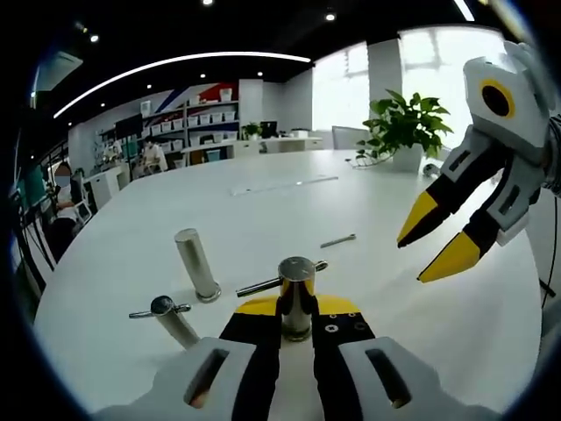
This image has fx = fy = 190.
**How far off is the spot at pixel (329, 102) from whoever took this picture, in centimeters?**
I'd say 333.1 centimeters.

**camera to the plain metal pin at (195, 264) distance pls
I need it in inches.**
It's roughly 5.0 inches from the lens.

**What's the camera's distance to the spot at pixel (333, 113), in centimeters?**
Looks like 331.5 centimeters.

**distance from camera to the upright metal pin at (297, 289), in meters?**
0.092 meters from the camera.

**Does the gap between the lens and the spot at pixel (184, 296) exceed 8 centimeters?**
Yes

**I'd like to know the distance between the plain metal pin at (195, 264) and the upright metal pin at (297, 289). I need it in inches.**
It comes to 3.3 inches.

